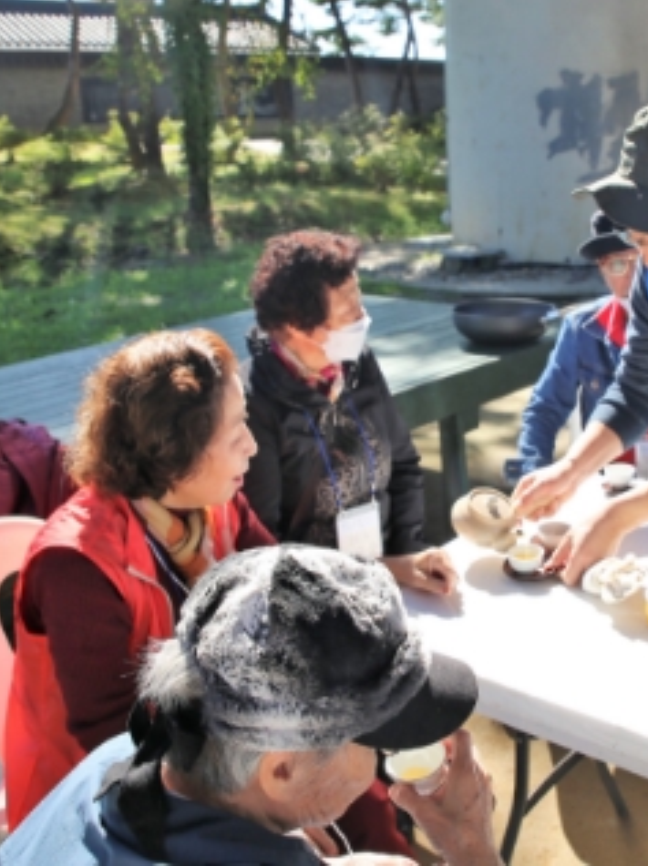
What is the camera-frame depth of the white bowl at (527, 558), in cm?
178.6
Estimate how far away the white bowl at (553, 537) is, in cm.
190.0
